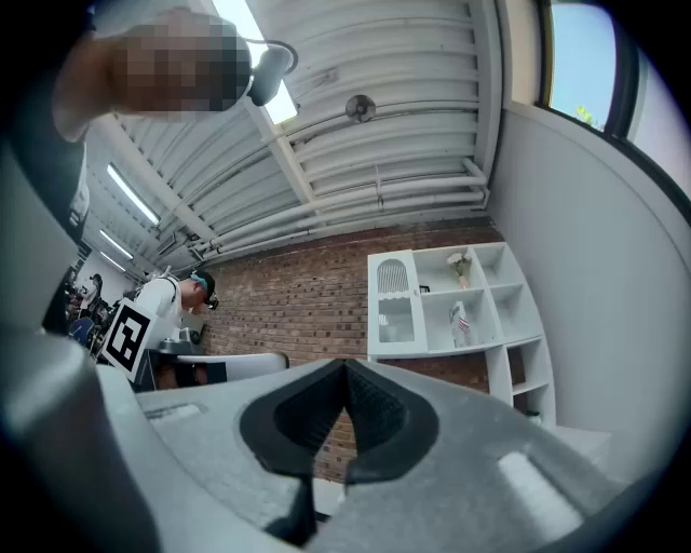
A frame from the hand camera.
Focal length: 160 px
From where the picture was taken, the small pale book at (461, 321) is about 80.4 centimeters away.
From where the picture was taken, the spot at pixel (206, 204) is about 219.0 centimeters away.
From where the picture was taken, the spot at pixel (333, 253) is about 191.9 centimeters away.
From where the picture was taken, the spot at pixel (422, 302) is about 100.4 centimeters away.
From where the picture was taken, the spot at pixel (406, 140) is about 137.9 centimeters away.
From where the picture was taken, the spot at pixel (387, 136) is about 135.3 centimeters away.
